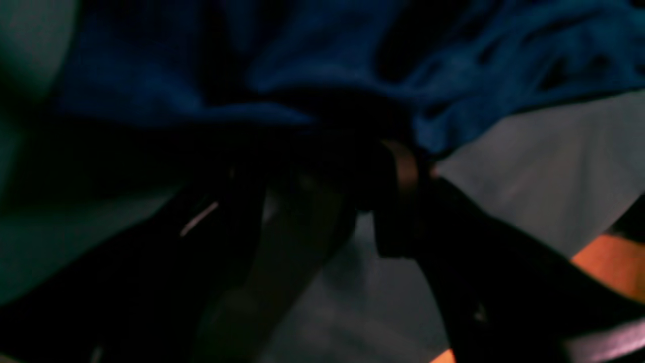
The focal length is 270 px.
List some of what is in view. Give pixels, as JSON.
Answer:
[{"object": "t-shirt", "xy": [478, 75]}]

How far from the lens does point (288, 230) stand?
12.1 centimetres

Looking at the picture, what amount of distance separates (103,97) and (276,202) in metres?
0.07

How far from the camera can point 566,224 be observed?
0.19m

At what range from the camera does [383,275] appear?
0.483ft

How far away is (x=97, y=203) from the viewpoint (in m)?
0.10

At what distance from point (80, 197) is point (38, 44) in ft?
0.17

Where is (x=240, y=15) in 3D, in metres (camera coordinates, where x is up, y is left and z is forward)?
(0.058, 0.030, 0.093)

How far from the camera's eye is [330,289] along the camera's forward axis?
138mm

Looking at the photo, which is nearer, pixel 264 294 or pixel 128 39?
pixel 128 39

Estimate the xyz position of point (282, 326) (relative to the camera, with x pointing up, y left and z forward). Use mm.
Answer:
(-69, 22, 133)

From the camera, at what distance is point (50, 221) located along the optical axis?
0.10 metres

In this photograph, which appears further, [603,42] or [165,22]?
[603,42]

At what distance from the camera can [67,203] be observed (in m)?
0.10

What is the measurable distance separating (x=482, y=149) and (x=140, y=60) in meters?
0.16

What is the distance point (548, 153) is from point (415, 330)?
0.447 ft

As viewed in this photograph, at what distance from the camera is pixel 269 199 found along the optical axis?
0.12 m
